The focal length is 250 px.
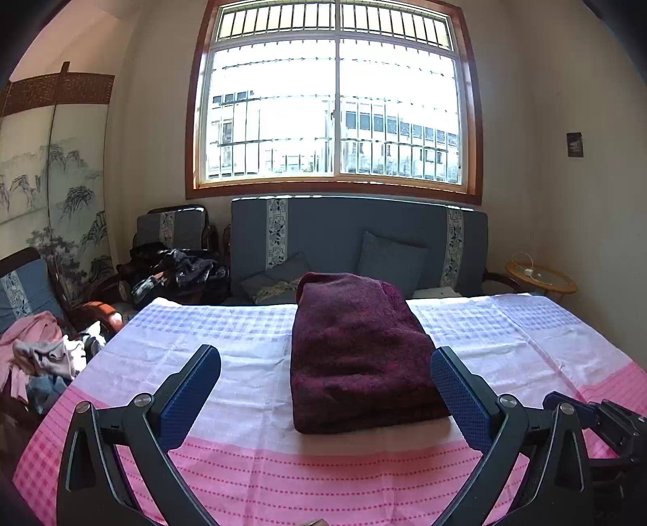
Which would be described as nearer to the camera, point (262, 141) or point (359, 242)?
point (359, 242)

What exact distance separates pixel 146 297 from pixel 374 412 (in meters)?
1.009

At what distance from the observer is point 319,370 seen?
322mm

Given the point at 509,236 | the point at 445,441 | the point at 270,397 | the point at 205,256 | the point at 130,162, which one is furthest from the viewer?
the point at 509,236

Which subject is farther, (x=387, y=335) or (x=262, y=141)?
(x=262, y=141)

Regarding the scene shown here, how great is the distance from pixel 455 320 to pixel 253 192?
1.325m

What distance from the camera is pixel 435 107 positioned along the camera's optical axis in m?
1.433

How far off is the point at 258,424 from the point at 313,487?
0.121 meters

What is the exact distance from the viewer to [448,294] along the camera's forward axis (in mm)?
1300

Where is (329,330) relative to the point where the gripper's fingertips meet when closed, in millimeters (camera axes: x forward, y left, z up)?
(237, -7, -51)

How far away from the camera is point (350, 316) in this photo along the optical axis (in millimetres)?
386

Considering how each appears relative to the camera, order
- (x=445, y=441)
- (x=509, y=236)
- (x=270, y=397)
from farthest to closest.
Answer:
1. (x=509, y=236)
2. (x=270, y=397)
3. (x=445, y=441)

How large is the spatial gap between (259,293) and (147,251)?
2.436 feet

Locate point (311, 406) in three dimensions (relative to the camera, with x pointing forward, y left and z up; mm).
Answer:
(274, 17, -163)

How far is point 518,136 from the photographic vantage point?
1.279 m

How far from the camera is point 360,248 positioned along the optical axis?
4.352ft

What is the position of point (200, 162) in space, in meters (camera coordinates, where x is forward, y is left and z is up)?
(1.476, 0.874, 0.778)

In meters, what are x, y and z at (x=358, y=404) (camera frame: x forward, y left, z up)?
(0.272, -0.041, -0.159)

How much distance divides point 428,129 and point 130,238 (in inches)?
93.18

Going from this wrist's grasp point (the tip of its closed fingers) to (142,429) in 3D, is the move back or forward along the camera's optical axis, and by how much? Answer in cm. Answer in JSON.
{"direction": "back", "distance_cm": 8.2}

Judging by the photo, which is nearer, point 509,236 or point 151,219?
point 151,219

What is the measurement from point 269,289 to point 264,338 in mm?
801

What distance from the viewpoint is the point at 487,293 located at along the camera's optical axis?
4.460ft

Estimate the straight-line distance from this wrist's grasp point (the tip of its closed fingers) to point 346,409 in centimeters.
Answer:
19.5

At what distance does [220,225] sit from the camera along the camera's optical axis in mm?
1493

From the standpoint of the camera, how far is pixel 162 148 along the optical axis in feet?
4.240

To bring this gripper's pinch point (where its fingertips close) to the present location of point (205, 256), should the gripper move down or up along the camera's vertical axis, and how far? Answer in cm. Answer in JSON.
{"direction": "up", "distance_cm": 11.5}
